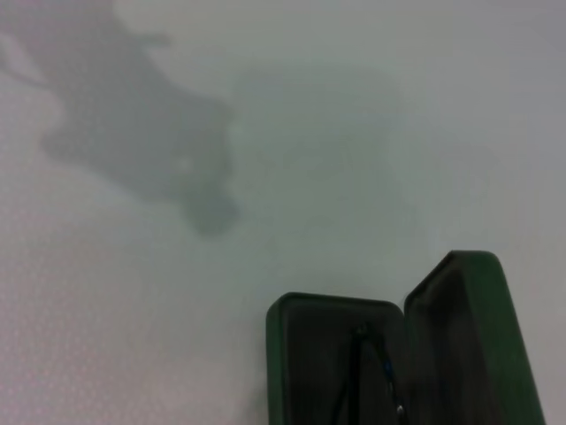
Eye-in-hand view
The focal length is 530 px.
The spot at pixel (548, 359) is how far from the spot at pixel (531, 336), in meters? Around 0.016 meters.
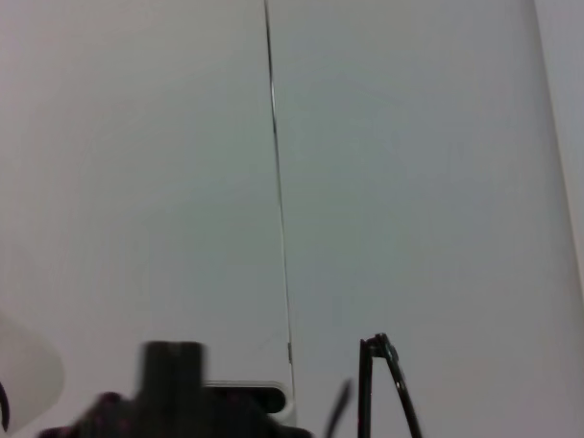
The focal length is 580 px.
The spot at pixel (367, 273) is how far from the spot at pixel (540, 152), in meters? Around 0.314 meters.
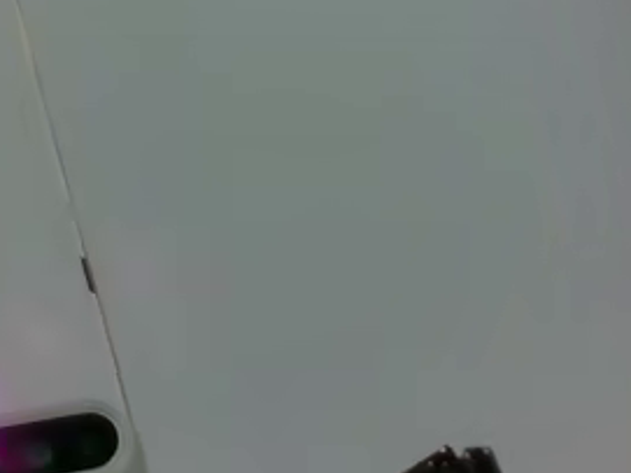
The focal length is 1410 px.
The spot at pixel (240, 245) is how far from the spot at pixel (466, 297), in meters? Around 0.142 meters.
